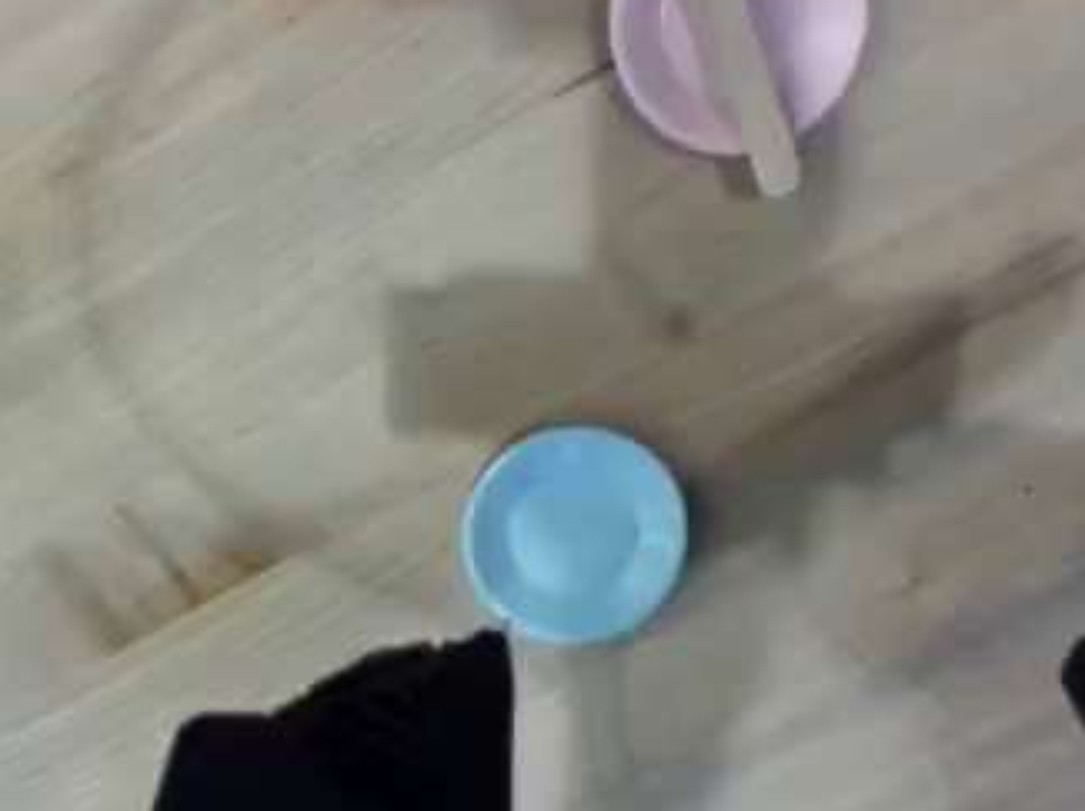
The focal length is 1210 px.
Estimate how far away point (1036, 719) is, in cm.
46.7
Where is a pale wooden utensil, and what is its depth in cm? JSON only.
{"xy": [732, 51], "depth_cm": 37.4}
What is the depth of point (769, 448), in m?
0.43
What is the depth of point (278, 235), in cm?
40.0
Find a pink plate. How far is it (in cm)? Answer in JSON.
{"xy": [656, 65], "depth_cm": 38.1}
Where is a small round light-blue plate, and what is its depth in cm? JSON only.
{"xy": [575, 528], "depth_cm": 43.2}
